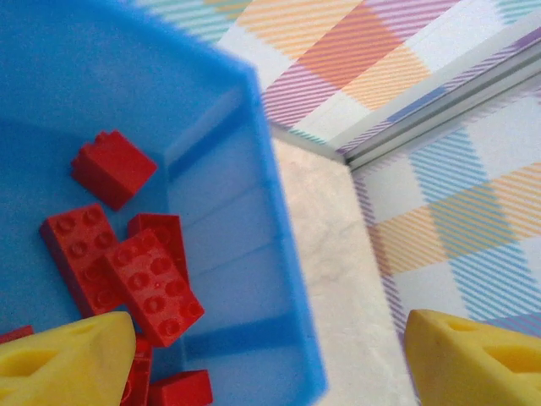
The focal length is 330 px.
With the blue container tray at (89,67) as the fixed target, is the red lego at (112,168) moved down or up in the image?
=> Up.
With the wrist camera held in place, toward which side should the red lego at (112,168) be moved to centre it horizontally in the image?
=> Right.
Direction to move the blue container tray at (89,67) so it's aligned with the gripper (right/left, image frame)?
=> Right.
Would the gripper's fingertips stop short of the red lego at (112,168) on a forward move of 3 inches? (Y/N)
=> Y.
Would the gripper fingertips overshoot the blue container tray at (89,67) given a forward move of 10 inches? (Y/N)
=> Y.
